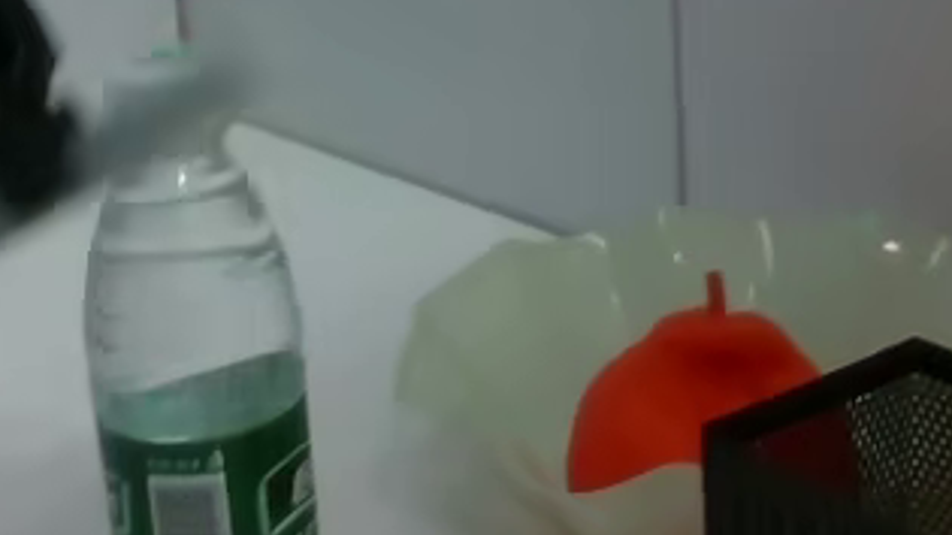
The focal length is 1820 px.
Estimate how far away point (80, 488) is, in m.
0.639
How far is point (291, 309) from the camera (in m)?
0.498
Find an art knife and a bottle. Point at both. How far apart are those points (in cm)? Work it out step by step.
Art knife: pixel (83, 161), depth ≈ 49.7 cm
Bottle: pixel (200, 454), depth ≈ 48.6 cm
Difference in the image plane ≈ 8.4 cm
Depth difference = 49.7 − 48.6 = 1.1 cm
Total distance = √(difference in the image plane² + depth difference²) = √(8.4² + 1.1²) = 8.5 cm
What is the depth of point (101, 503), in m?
0.628
